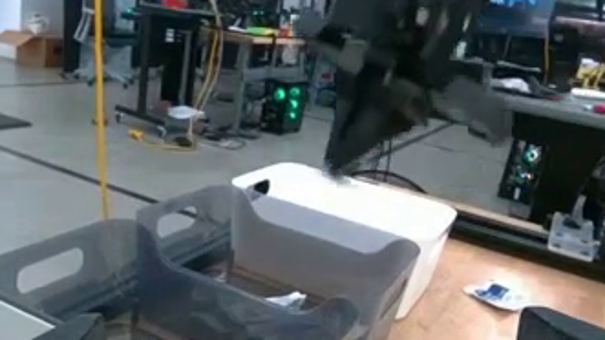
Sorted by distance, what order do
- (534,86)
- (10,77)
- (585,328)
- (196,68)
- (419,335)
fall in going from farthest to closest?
(10,77)
(196,68)
(534,86)
(419,335)
(585,328)

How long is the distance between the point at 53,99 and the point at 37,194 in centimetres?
206.1

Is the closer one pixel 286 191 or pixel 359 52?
pixel 359 52

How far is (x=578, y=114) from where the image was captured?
3.499 ft

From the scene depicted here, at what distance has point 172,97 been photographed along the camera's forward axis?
168.39 inches

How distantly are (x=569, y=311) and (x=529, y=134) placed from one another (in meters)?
0.600

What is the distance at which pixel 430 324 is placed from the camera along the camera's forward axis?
511 millimetres

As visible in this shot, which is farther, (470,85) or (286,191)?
(286,191)

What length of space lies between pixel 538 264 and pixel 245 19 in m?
3.730

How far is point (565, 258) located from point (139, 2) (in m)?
3.670

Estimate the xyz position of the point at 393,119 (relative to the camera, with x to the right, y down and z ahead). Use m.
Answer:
(0.061, -0.034, 0.418)

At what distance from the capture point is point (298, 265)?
1.706ft

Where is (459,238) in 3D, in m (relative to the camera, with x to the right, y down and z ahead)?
(0.192, 0.086, 0.744)

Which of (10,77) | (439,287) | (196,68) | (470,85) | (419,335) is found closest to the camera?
(470,85)

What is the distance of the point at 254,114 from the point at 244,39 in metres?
0.760

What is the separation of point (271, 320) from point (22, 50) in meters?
5.430

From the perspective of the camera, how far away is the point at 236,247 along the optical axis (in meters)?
0.546

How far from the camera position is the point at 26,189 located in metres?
2.635

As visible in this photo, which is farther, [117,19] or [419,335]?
[117,19]

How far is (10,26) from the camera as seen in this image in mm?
5062

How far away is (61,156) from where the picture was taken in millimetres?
3119

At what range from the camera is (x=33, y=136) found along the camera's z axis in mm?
3422

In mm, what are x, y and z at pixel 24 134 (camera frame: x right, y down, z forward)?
(-1661, -215, 3432)
